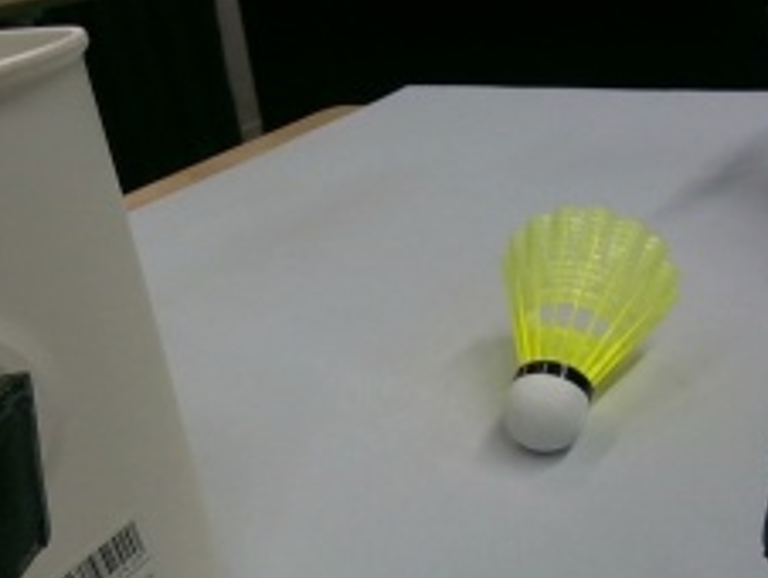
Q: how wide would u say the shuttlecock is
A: That'd be about 5.0 centimeters.
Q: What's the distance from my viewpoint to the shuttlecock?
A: Roughly 25.6 centimeters.
